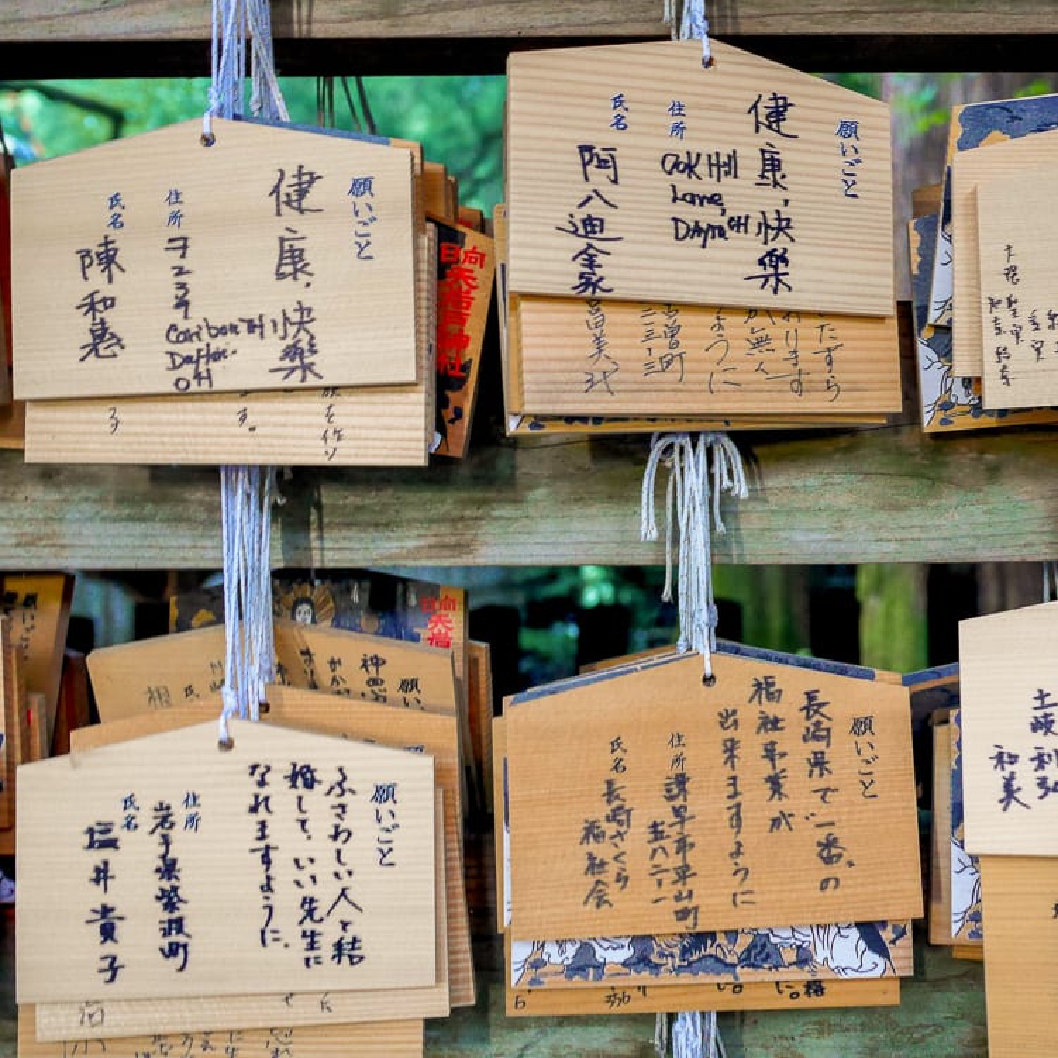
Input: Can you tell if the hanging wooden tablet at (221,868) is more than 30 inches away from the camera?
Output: No
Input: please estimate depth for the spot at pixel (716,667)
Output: From the viewpoint of this photo, the spot at pixel (716,667) is 22.9 inches away.
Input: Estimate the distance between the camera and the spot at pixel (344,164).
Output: The camera is separated from the spot at pixel (344,164) by 21.9 inches.
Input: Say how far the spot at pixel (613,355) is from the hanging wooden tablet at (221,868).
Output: The distance of the spot at pixel (613,355) from the hanging wooden tablet at (221,868) is about 8.5 inches.
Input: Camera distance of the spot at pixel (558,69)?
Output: The spot at pixel (558,69) has a depth from the camera of 21.9 inches.
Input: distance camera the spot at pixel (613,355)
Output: The range from the camera to the spot at pixel (613,355) is 21.9 inches.
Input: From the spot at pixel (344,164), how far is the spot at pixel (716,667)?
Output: The distance of the spot at pixel (344,164) from the spot at pixel (716,667) is about 8.3 inches.
